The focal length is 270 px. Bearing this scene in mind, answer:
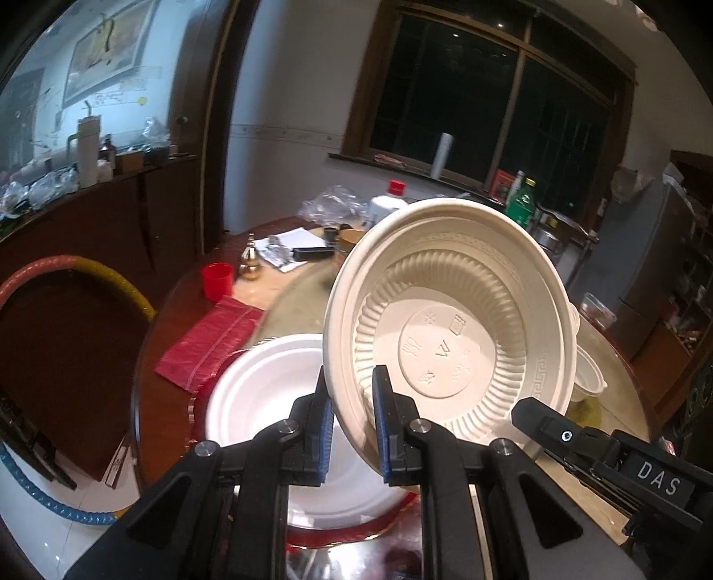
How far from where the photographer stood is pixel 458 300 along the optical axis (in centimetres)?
15.7

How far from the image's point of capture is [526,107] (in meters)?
1.152

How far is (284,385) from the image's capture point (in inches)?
8.31

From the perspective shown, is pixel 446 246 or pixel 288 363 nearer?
pixel 446 246

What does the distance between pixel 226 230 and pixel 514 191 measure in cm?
196.9

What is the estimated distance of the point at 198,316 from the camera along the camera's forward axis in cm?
36.8

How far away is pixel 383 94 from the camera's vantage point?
130.5 centimetres

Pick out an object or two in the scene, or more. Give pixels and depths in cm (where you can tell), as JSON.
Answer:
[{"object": "dark chair", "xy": [67, 357]}, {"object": "cream plastic bowl", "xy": [450, 321], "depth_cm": 15.4}, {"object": "red cup", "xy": [217, 281], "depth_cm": 38.9}, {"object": "white plate", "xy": [268, 402], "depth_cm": 20.1}, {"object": "red cloth", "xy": [210, 344], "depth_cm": 31.3}, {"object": "red plate", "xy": [312, 533]}]

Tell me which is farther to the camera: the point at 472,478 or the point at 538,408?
the point at 538,408

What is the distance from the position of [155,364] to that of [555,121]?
89.24 inches

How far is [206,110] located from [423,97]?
48.19 inches

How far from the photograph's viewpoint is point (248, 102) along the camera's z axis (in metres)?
1.288

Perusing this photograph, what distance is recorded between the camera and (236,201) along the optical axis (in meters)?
1.676

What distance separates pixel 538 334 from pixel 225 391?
0.687 ft

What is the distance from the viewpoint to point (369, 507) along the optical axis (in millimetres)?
137

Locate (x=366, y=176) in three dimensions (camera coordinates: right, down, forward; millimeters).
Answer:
(76, -744, 1511)

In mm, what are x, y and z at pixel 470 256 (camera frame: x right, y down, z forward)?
(67, -26, 146)

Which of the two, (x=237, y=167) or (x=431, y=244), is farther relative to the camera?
(x=237, y=167)
